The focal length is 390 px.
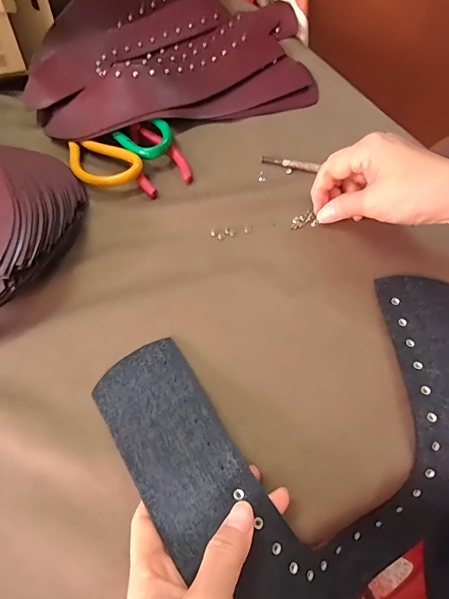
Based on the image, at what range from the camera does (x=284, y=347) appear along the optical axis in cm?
28.9

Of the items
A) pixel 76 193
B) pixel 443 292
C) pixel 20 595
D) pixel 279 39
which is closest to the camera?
pixel 20 595

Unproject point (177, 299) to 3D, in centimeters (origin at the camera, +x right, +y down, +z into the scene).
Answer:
(-3.8, 0.1, 31.5)

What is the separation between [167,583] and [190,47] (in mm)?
536

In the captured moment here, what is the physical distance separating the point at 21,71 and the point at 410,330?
488 mm

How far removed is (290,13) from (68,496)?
55.6 centimetres

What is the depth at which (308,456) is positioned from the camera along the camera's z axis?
0.260 m

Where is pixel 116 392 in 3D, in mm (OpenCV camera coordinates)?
(-80, 69, 281)

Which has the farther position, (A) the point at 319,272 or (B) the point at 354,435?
(A) the point at 319,272

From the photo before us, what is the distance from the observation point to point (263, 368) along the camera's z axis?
11.24 inches

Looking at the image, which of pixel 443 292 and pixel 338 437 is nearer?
pixel 338 437

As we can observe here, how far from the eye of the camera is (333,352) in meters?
0.283

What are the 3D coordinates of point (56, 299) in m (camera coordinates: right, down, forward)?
(-0.142, 0.001, 0.326)

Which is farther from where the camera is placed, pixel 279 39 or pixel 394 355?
pixel 279 39

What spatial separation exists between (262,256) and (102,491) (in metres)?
0.216

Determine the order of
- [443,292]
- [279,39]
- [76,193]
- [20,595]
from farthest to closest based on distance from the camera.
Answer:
[279,39] > [76,193] > [443,292] > [20,595]

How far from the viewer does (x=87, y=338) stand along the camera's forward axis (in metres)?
0.304

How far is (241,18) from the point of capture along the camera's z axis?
1.639ft

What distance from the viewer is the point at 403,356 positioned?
0.280 m

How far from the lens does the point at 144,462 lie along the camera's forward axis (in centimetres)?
24.6

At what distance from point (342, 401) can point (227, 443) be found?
8.8 centimetres

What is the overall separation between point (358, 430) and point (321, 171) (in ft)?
0.670

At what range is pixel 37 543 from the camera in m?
0.237
